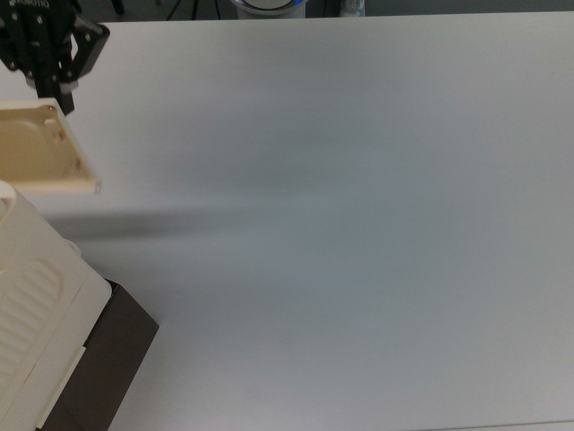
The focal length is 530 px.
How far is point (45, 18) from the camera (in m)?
0.491
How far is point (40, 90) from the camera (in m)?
0.544
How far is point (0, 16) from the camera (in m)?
0.506
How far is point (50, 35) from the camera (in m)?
0.502
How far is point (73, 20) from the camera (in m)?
0.499
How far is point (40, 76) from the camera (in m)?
0.539
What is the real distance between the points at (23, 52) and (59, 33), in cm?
4.5
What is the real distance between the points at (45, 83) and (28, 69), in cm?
2.1
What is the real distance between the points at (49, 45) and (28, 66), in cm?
4.3
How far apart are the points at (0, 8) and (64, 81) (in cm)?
8.2
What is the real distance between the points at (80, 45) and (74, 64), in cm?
2.2
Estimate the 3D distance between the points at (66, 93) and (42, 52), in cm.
4.6
